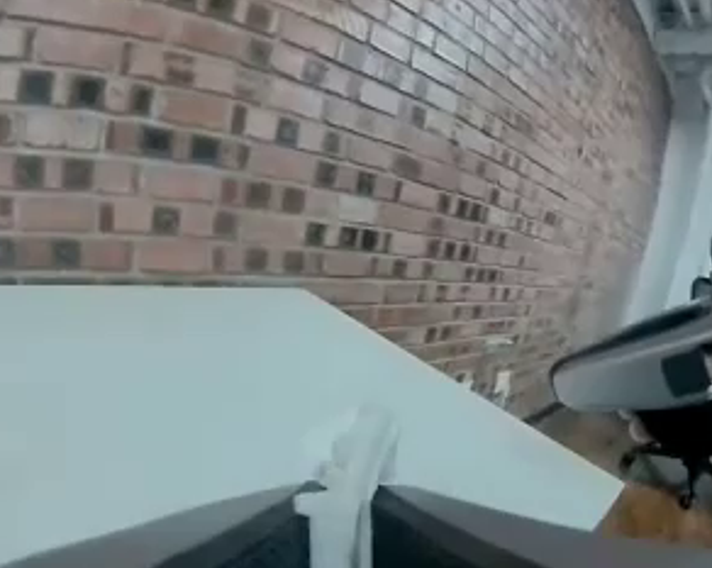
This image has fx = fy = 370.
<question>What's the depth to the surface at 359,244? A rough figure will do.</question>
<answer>80 centimeters, roughly.</answer>
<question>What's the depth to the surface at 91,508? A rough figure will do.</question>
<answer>16 centimeters, roughly.</answer>
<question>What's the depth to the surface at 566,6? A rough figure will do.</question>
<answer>108 centimeters, roughly.</answer>
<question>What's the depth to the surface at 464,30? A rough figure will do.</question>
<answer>82 centimeters, roughly.</answer>
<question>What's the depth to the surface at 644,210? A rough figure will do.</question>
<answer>225 centimeters, roughly.</answer>
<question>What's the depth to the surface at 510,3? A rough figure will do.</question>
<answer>90 centimeters, roughly.</answer>
